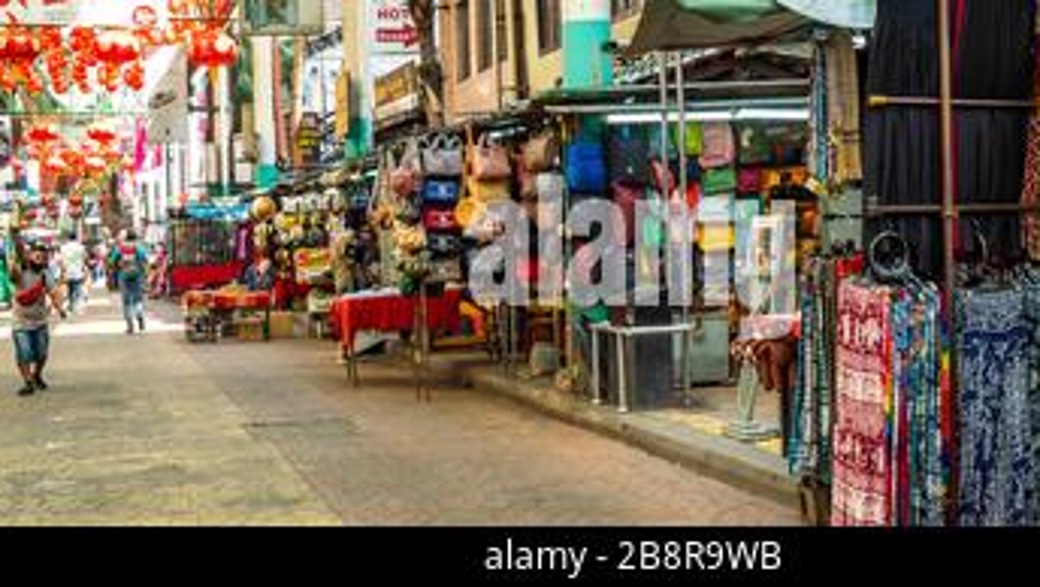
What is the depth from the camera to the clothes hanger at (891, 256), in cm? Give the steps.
Edges: (891, 229), (891, 282)
True size across the line of sight: about 25.7 cm
Size in the image = 282 - 229 = 53 px
Focal length: about 1490 px
Distance from the camera = focal length * true size / size in the image = 1490 * 25.7 / 53 = 722.5 cm
